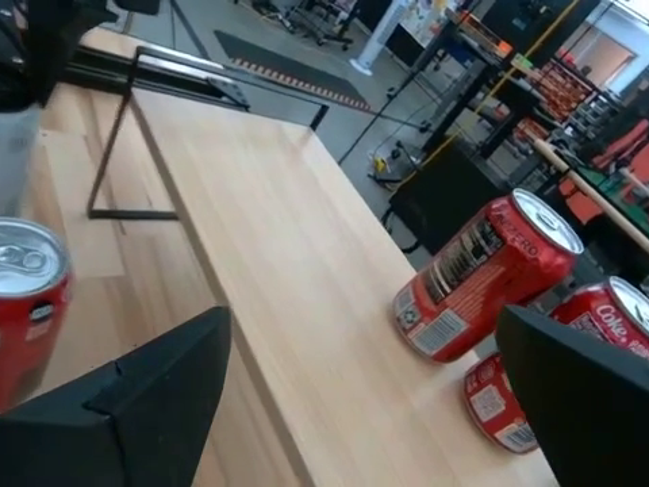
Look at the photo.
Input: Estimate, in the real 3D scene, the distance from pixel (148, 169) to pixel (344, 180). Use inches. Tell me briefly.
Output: They're about 9.5 inches apart.
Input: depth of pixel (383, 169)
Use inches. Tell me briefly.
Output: Pixel (383, 169) sits about 117.3 inches away.
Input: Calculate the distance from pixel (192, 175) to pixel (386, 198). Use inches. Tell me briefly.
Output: About 99.8 inches apart.
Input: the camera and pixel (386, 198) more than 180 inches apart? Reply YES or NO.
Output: NO
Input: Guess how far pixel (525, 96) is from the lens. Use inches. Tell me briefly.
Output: I'd estimate 104.2 inches.
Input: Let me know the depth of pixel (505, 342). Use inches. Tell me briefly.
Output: Looks like 4.1 inches.
